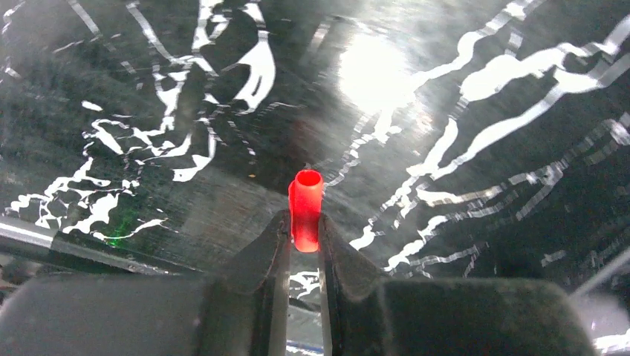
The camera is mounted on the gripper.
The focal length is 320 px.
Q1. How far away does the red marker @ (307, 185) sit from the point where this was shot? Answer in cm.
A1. 12.4 cm.

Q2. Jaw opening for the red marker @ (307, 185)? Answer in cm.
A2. The red marker @ (307, 185): about 1.3 cm.

